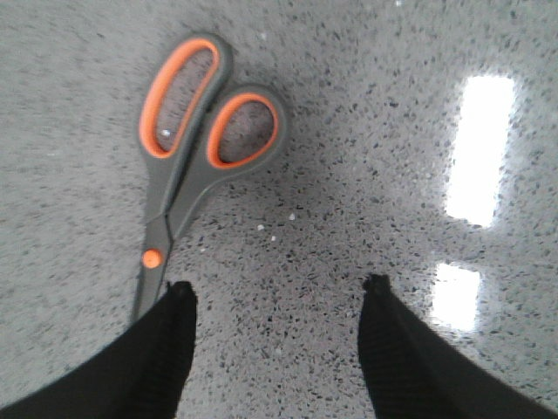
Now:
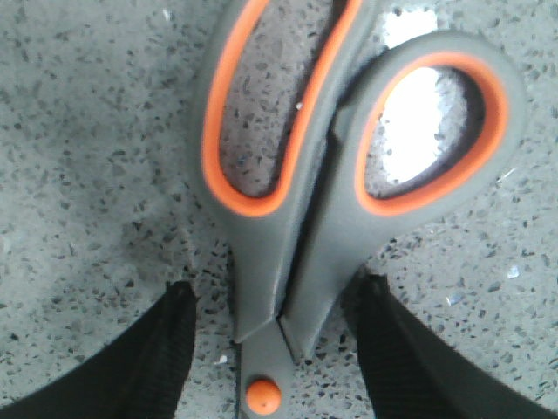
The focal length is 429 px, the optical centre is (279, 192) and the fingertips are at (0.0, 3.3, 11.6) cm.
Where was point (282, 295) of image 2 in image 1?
[169, 203]
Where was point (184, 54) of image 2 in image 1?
[147, 77]
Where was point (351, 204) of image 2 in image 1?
[204, 159]
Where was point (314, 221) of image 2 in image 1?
[188, 166]
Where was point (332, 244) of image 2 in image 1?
[195, 179]
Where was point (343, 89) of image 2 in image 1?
[210, 103]
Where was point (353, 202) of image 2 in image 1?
[205, 158]
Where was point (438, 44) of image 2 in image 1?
[253, 90]
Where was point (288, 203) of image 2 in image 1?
[175, 154]
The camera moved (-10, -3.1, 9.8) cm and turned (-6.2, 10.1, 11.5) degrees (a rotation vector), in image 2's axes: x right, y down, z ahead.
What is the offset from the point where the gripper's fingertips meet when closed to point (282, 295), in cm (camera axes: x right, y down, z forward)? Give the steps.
Same point in image 1: (169, 203)
Lens distortion: small
With the camera's turn undone = (169, 203) rotated by (6.2, -10.1, -11.5) degrees = (84, 187)
Parallax in x = 84 - 282 = -198 px
Pixels from centre = 84 - 279 = -195 px
Depth = (focal length * move right - pixels from centre * move ahead) / parallax = (429 * (-10) - (-195) * 9.8) / (-198) = (-4290 - (-1911)) / (-198) = -2379 / (-198) = 12.0 cm
Right of the camera = (x - centre x) * depth / focal length = (282 - 279) * 12.0 / 429 = 0.1 cm
Down from the camera = (y - centre y) * depth / focal length = (295 - 192) * 12.0 / 429 = 2.9 cm
From the fingertips = (right, down, depth) - fingertips = (0.1, 2.9, 12.0) - (0.0, 3.3, 11.6) = (0.1, -0.4, 0.4) cm
Is that point where the fingertips would close? yes
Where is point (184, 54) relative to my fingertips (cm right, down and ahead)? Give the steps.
Same point in image 1: (147, 77)
Lens distortion: small
With the camera's turn undone = (147, 77) rotated by (6.2, -10.1, -11.5) degrees = (24, 55)
Parallax in x = 24 - 184 = -160 px
Pixels from centre = 24 - 279 = -255 px
Depth = (focal length * move right - pixels from centre * move ahead) / parallax = (429 * (-10) - (-255) * 9.8) / (-160) = (-4290 - (-2499)) / (-160) = -1791 / (-160) = 11.2 cm
Right of the camera = (x - centre x) * depth / focal length = (184 - 279) * 11.2 / 429 = -2.5 cm
Down from the camera = (y - centre y) * depth / focal length = (54 - 192) * 11.2 / 429 = -3.6 cm
From the fingertips = (right, down, depth) - fingertips = (-2.5, -3.6, 11.2) - (0.0, 3.3, 11.6) = (-2.5, -6.9, -0.4) cm
Is that point where the fingertips would close? no
